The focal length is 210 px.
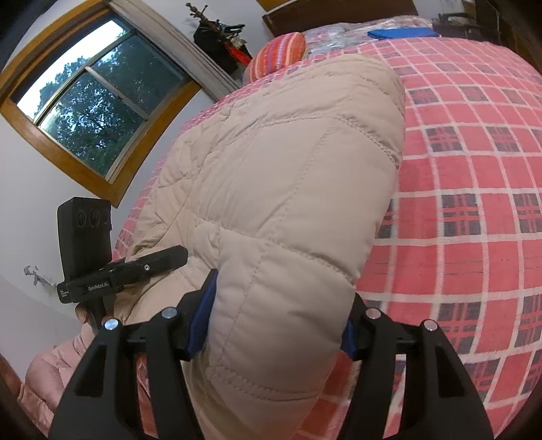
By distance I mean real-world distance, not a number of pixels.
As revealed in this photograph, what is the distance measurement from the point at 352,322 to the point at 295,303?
2.9 cm

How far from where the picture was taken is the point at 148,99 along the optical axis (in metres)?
1.52

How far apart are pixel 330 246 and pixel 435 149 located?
241 millimetres

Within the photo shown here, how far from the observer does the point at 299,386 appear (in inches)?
3.14

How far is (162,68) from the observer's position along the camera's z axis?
1.54m

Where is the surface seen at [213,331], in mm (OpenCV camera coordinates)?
(-30, 55, 93)

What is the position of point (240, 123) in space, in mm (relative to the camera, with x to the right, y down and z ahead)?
(-33, -103, 196)

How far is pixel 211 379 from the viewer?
8.5cm

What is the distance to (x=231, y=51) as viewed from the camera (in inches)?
70.11

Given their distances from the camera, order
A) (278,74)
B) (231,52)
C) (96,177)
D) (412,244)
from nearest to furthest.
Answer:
1. (412,244)
2. (278,74)
3. (96,177)
4. (231,52)

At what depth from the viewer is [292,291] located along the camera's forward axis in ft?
0.28

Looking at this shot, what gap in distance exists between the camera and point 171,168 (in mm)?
235

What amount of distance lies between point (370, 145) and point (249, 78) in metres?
1.62

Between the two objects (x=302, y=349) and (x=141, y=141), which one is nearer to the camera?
(x=302, y=349)

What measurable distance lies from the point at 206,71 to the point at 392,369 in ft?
8.00

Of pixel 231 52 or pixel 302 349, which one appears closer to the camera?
pixel 302 349

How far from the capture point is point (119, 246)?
76.5 centimetres

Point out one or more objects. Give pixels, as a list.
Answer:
- window (98, 112)
